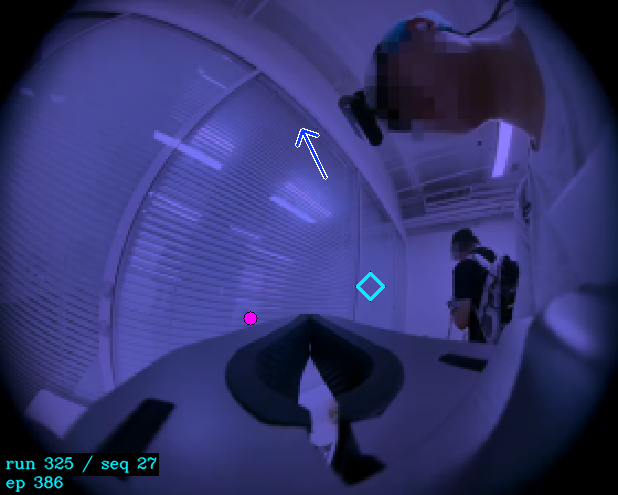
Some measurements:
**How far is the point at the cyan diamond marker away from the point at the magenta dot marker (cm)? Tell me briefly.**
Looks like 95cm.

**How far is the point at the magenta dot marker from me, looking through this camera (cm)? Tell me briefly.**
Around 44cm.

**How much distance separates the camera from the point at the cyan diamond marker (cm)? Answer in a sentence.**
I'd estimate 109cm.

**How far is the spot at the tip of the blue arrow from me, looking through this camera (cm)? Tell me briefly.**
Looks like 74cm.

